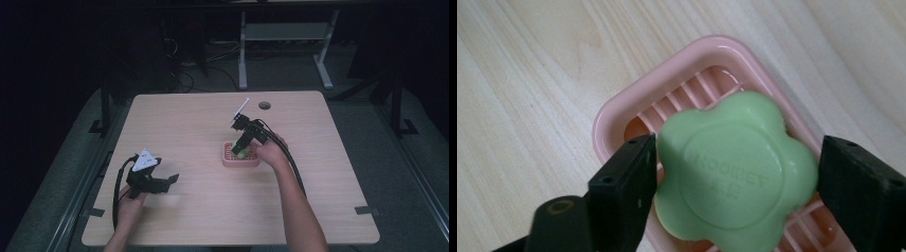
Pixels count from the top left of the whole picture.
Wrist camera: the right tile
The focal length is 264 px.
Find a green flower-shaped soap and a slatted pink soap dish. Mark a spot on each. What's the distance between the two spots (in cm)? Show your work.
Green flower-shaped soap: pixel (734, 173), depth ~ 9.6 cm
Slatted pink soap dish: pixel (630, 106), depth ~ 12.1 cm
Offset in the image plane ~ 5.3 cm
Depth offset = 12.1 - 9.6 = 2.5 cm
Total distance = sqrt(offset in the image plane**2 + depth offset**2) = sqrt(5.3**2 + 2.5**2) = 5.9 cm
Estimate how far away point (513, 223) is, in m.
0.152
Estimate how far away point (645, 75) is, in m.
0.121
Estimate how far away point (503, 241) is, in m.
0.152
